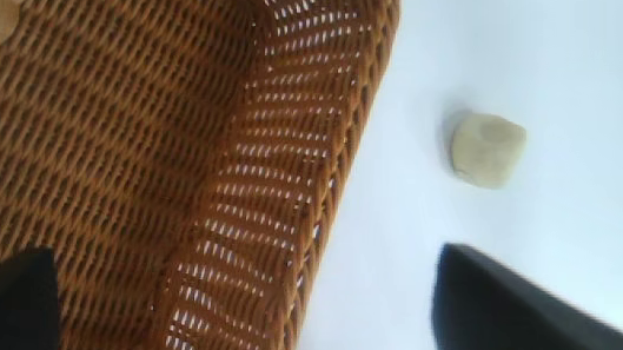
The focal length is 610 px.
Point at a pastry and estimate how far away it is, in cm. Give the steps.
Location: (488, 146)
Endpoints: (469, 182), (501, 117)
Size in the image = sqrt((501 - 469)**2 + (182 - 117)**2) = 72 px
Actual size ~ 5.9 cm
Depth = focal length * actual size / size in the image = 610 * 5.9 / 72 = 50.0 cm
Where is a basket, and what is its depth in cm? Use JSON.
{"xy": [358, 107], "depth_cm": 29.2}
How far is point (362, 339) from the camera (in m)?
0.428
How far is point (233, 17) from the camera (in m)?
0.346
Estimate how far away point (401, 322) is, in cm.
45.2
